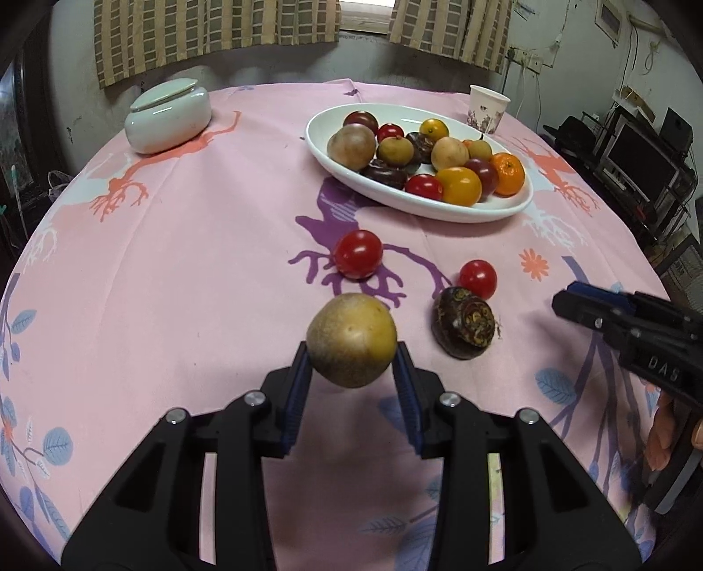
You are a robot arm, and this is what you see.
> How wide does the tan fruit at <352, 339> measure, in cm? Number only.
3.9
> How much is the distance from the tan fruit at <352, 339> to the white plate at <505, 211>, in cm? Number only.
17.0
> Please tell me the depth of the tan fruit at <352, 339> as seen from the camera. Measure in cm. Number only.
10.2
